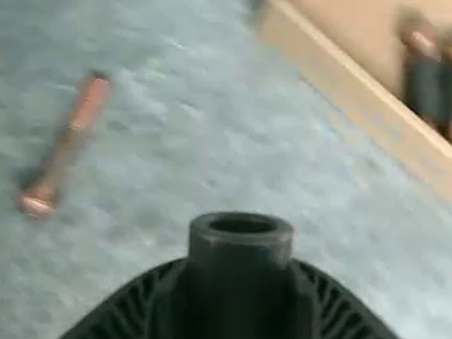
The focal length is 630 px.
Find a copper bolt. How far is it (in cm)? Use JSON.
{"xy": [37, 200], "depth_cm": 30.5}
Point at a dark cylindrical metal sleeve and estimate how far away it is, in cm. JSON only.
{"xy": [241, 252], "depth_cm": 11.6}
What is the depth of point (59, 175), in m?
0.309
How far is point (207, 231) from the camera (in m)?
0.121
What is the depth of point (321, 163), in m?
0.334
